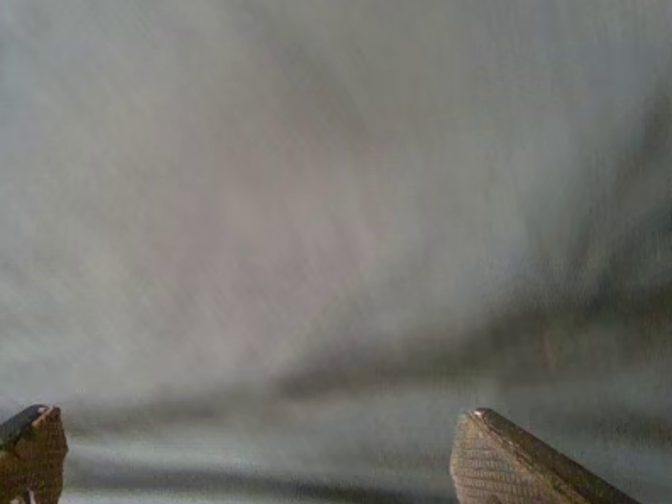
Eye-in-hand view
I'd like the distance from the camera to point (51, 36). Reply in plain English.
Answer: The picture puts point (51, 36) at a depth of 209 mm.
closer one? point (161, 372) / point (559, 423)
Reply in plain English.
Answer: Comparing point (161, 372) with point (559, 423), the nearer to the camera is point (559, 423).
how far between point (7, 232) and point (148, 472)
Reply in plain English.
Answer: The vector from point (7, 232) to point (148, 472) has a length of 121 mm.
